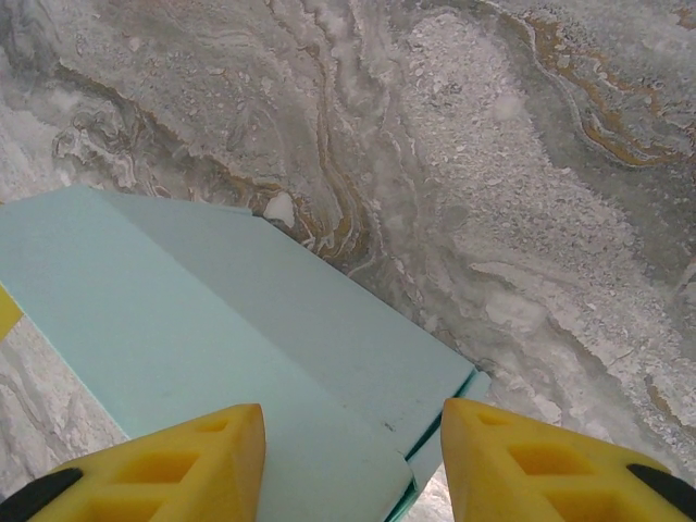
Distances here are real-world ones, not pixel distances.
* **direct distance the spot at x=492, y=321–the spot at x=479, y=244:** 3.5 cm
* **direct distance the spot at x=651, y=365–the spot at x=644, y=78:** 11.6 cm
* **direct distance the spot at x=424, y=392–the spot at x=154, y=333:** 8.7 cm
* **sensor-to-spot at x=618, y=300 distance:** 17.1 cm
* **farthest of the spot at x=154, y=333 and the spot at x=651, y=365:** the spot at x=651, y=365
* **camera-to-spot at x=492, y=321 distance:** 19.1 cm
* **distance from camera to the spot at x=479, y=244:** 19.5 cm
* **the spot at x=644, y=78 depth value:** 17.1 cm
